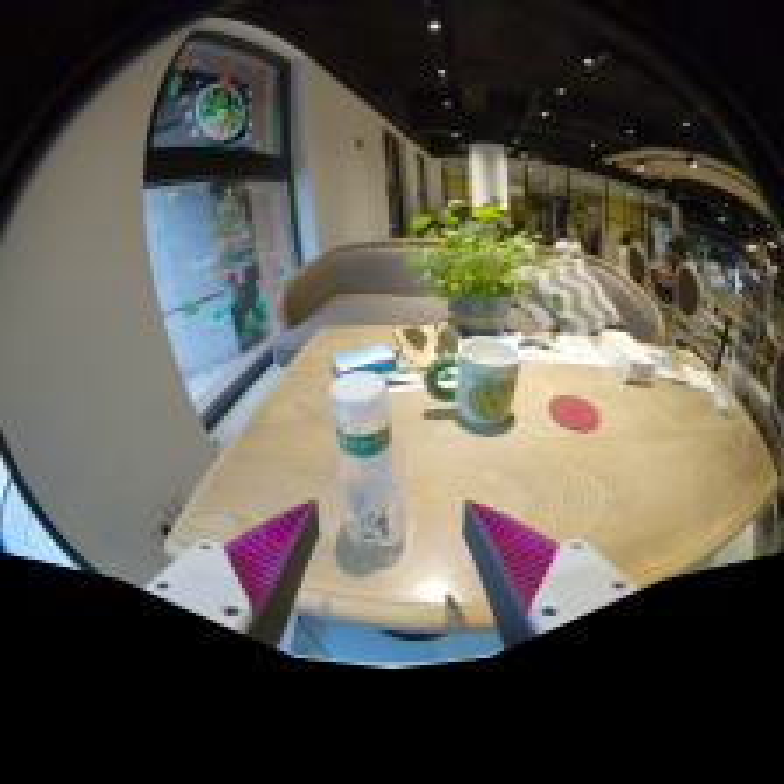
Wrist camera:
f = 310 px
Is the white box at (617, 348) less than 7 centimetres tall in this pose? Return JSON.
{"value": true}
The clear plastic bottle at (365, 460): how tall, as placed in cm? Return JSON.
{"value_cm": 16}
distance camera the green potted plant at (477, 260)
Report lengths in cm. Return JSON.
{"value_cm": 51}
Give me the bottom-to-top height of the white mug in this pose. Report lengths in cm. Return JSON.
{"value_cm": 9}
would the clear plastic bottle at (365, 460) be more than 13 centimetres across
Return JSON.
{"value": false}
